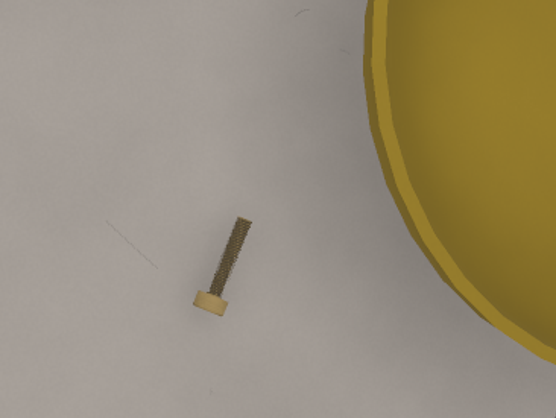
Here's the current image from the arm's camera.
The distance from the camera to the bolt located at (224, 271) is 21.2 cm.
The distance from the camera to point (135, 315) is 21.1 cm.
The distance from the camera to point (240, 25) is 22.0 cm.
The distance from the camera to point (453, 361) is 23.6 cm.
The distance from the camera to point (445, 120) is 23.1 cm.
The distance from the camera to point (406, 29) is 22.0 cm.
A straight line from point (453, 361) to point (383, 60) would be 9.0 cm long.
